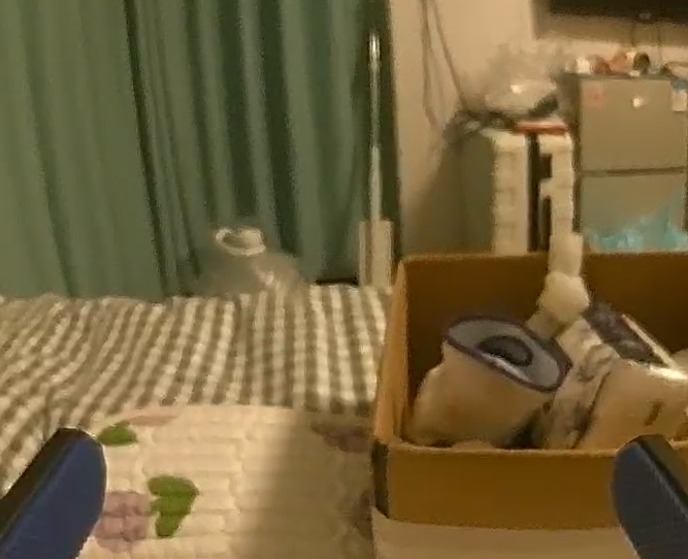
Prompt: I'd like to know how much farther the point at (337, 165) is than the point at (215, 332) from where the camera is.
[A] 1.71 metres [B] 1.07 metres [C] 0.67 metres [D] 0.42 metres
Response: A

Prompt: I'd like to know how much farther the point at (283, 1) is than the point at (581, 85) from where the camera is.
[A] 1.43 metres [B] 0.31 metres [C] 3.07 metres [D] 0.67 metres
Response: B

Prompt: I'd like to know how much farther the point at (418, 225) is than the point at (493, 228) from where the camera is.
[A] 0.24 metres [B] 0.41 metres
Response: B

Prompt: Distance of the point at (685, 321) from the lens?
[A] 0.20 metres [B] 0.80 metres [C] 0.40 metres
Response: C

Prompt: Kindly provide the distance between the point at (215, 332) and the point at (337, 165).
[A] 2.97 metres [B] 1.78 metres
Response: B

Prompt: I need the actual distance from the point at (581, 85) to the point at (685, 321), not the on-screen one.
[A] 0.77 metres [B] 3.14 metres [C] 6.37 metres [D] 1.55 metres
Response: D

